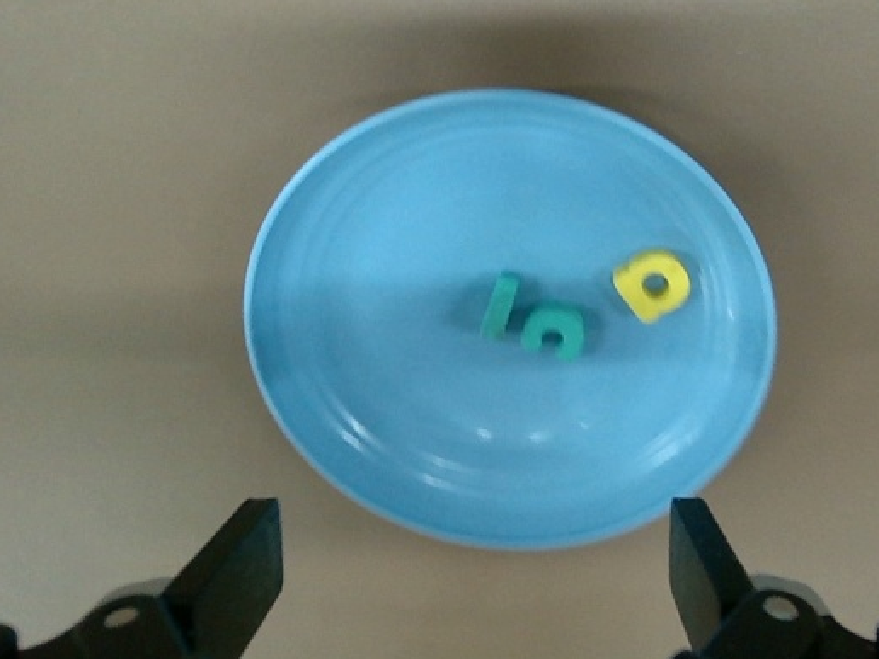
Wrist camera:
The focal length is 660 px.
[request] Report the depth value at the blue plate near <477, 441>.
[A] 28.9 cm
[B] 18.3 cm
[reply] A
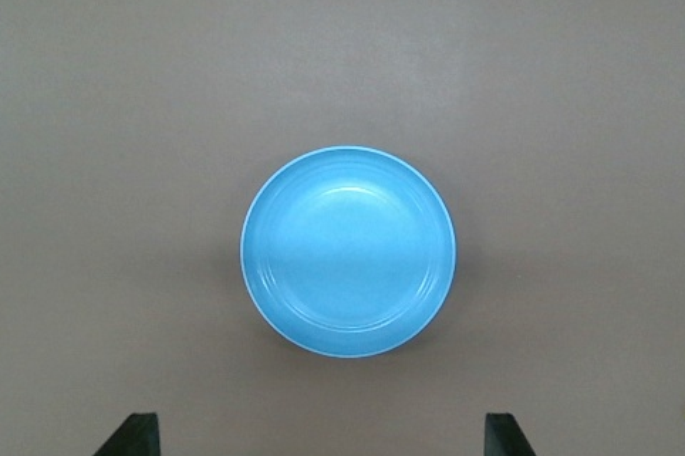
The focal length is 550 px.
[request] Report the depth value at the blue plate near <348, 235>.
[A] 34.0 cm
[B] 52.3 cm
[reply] B
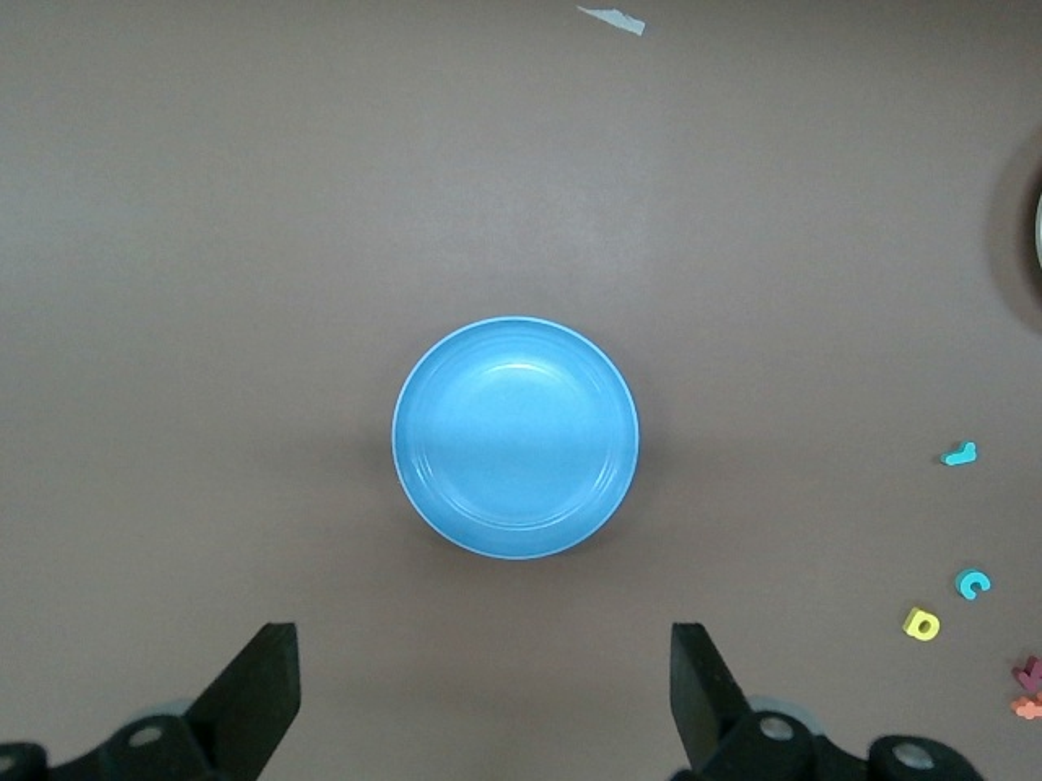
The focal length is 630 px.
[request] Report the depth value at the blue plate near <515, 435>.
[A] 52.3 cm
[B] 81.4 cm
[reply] A
